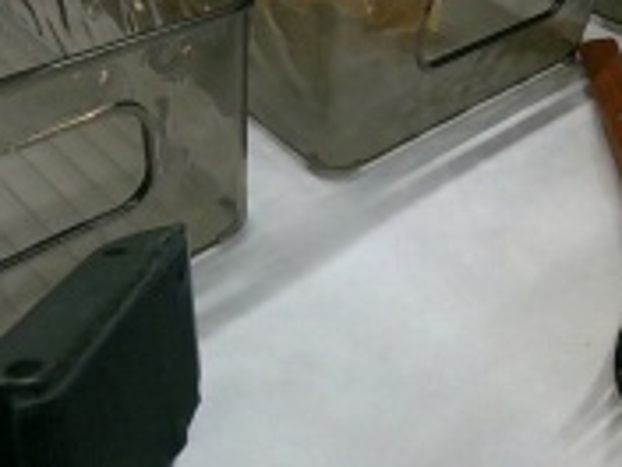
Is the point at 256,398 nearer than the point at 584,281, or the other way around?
the point at 256,398

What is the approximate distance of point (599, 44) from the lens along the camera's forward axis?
313mm

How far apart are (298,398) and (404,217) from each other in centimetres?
7.6

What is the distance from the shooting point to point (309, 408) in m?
0.193

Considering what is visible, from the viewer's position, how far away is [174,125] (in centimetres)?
19.1

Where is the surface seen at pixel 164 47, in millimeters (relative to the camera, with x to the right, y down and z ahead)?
(-32, -41, 175)

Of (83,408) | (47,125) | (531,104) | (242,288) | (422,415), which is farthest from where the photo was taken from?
(531,104)

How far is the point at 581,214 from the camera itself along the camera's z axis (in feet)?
0.826

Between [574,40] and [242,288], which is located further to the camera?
[574,40]

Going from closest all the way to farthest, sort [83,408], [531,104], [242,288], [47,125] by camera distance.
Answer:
[83,408]
[47,125]
[242,288]
[531,104]

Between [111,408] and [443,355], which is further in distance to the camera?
[443,355]

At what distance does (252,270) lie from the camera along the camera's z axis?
227 millimetres

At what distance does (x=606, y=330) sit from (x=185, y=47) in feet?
0.454

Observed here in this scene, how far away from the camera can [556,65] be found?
0.315m

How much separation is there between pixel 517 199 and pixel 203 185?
0.354 ft

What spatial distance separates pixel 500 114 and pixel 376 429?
0.149m

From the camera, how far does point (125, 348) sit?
0.079m

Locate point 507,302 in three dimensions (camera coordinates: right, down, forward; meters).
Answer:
(0.058, 0.020, 0.221)

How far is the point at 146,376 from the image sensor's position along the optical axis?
0.083 meters

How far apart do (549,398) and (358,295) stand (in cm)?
6.0

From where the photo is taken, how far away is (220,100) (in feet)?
0.646

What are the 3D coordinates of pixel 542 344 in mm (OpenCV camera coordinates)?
(65, 31, 210)
